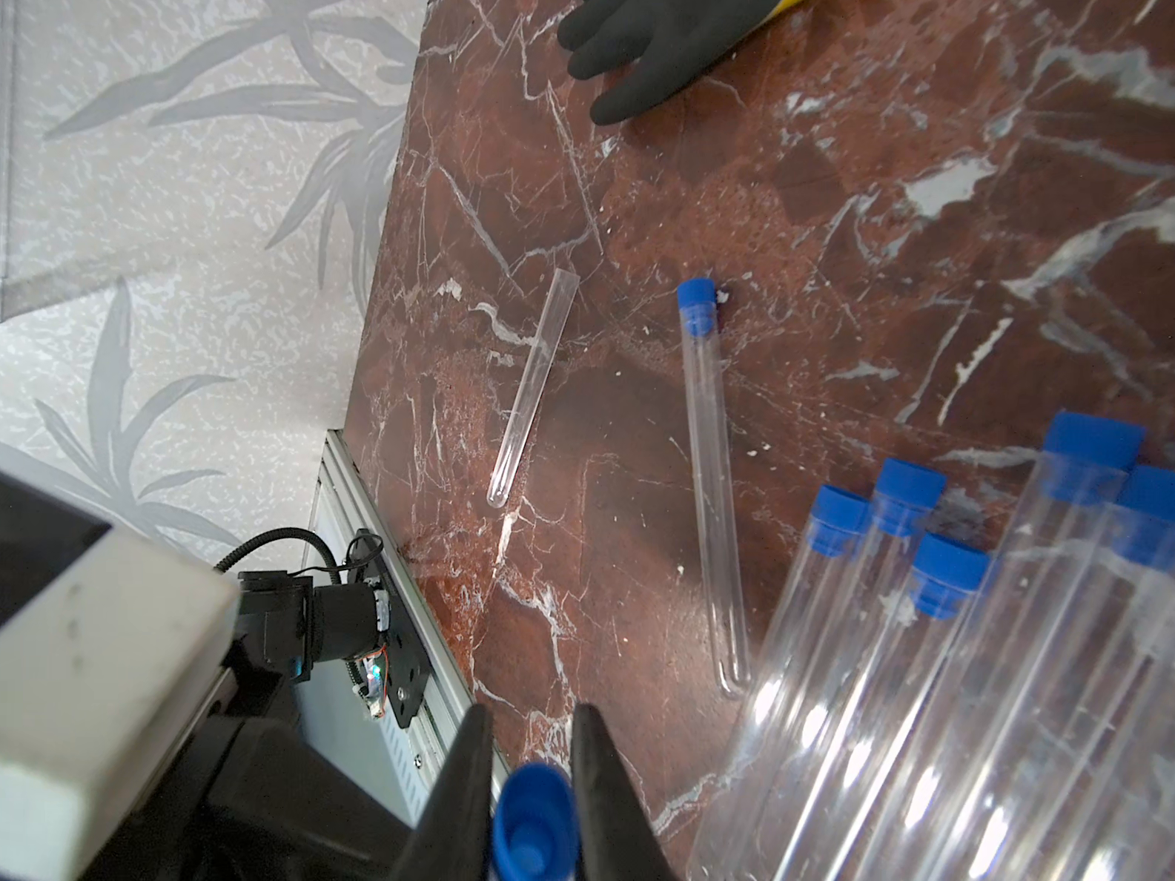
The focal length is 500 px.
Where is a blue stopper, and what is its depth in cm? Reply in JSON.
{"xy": [947, 567], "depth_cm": 13.9}
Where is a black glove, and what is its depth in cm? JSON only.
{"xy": [671, 30], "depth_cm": 21.6}
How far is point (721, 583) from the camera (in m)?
0.207
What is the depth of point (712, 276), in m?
0.223
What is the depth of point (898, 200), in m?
0.167
